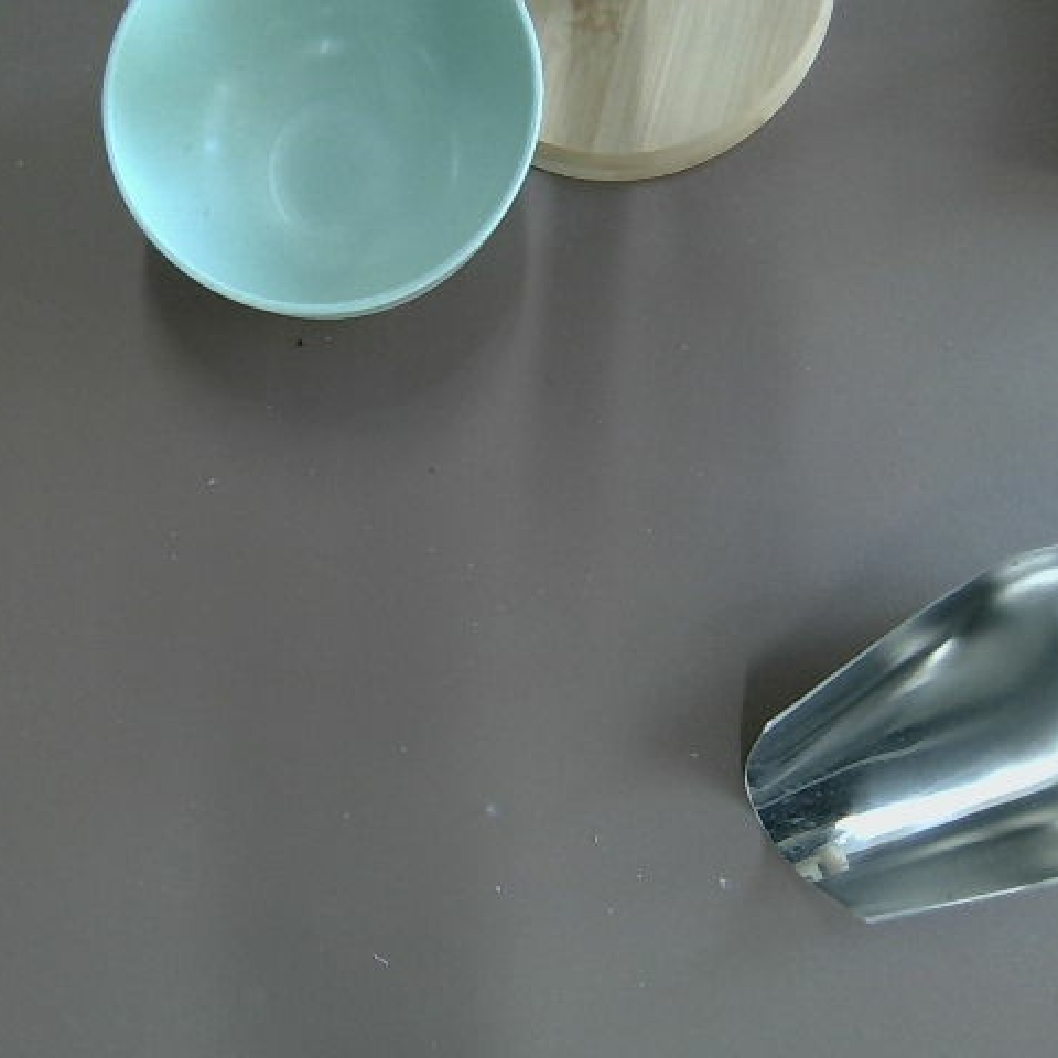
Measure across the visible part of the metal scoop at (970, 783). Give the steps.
True span ≈ 9.7 cm
Edge pixels: (931, 603), (995, 896)
Apparent span = sqrt((995 - 931)^2 + (896 - 603)^2) = 300 px
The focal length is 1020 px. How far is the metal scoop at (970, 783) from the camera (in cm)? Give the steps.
Depth = focal length * true span / apparent span = 1020 * 9.7 / 300 = 33.0 cm
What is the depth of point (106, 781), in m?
0.360
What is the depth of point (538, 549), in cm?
35.5
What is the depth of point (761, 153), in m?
0.357
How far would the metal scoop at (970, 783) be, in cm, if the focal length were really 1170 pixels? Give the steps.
Depth = focal length * true span / apparent span = 1170 * 9.7 / 300 = 37.8 cm
